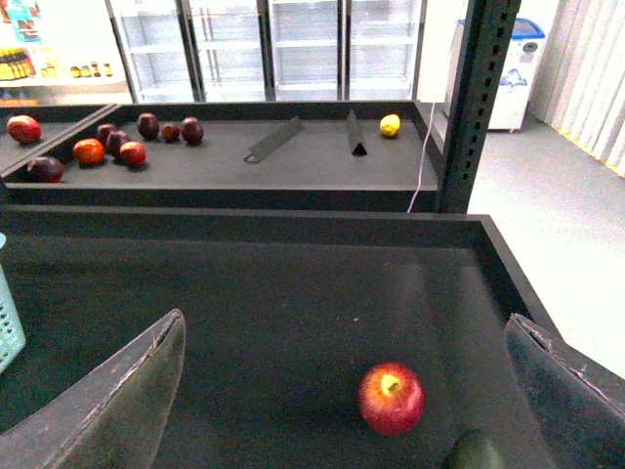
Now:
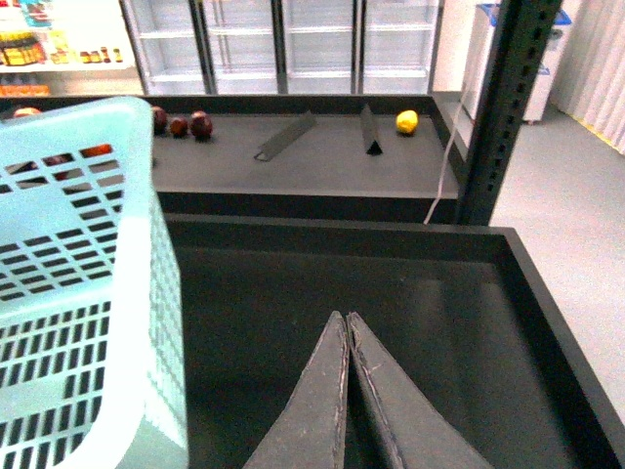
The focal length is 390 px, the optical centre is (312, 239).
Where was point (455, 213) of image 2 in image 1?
[435, 203]
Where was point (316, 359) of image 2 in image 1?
on the gripper
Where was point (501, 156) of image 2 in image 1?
[474, 146]
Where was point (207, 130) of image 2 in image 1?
[198, 135]
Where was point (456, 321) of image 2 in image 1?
[437, 300]
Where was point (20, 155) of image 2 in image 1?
moved
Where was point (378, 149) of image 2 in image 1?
[363, 151]
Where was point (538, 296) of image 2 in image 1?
[511, 273]
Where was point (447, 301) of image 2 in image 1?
[428, 283]
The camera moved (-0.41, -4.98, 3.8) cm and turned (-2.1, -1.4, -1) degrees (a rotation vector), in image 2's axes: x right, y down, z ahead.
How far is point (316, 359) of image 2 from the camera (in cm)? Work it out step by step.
Match in image 1: it moves with the camera, so can't triangulate
Estimated depth: about 7.9 cm
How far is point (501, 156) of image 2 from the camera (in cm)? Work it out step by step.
Match in image 1: (474, 146)
Lens distortion: small
Without the rotation = (474, 146) rotated by (2.1, 1.4, 1) degrees = (489, 133)
Parallax in y = 133 - 156 = -23 px
Pixels from centre = 133 - 239 = -106 px
Depth = (focal length * move down - pixels from centre * move ahead) / parallax = (390 * (-4.98) - (-106) * 3.8) / (-23) = (-1942.2 - (-402.8)) / (-23) = -1539.4 / (-23) = 66.9 cm
